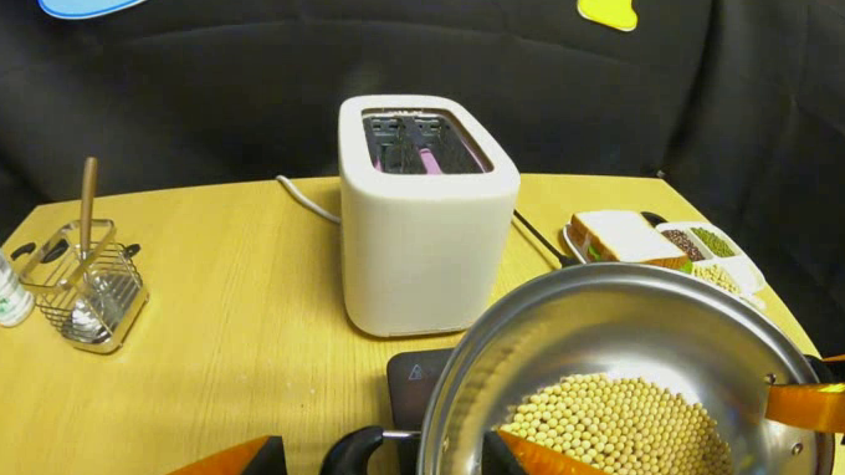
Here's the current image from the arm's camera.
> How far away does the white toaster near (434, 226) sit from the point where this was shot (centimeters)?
25.9 centimetres
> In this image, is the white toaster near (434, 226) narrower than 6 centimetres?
no
